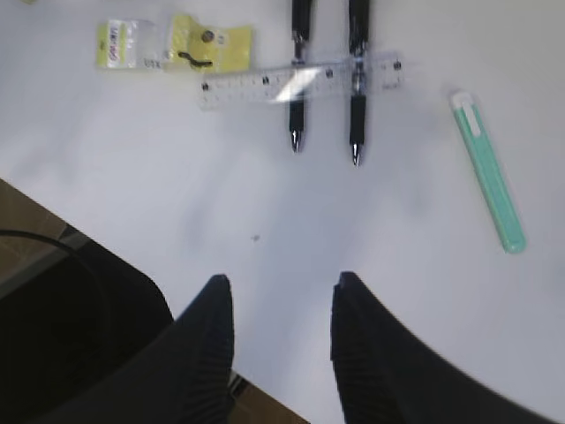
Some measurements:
- At what distance from the camera does the point at x=342, y=217 appear? Tell me briefly.
- Roughly 0.34m from the viewpoint.
- Range to the point at x=148, y=397? Tell me briefly.
- 0.06m from the camera.
- The point at x=37, y=120 closer than 0.6m to the lens?
- yes
- Say the depth of the point at x=504, y=151. Tell me briefly.
- Looks like 0.33m.
